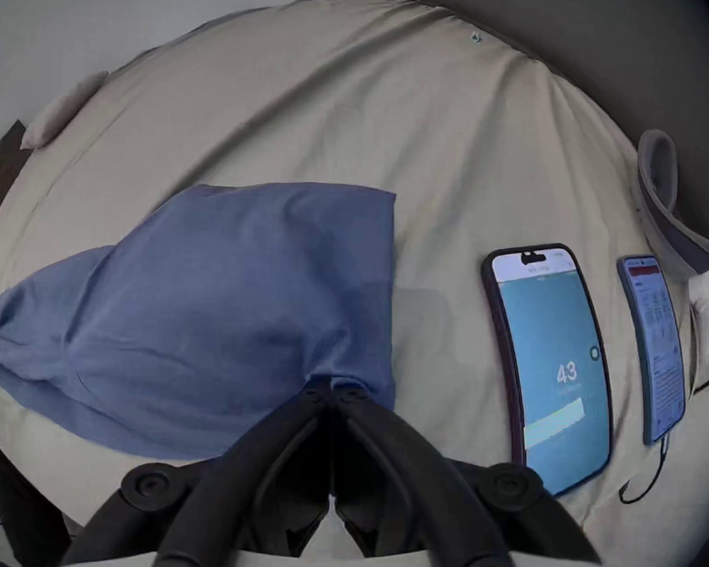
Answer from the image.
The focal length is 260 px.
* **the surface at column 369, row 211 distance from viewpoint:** 16 centimeters
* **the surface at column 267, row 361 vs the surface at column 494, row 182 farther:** the surface at column 494, row 182
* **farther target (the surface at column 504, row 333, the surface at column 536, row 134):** the surface at column 536, row 134
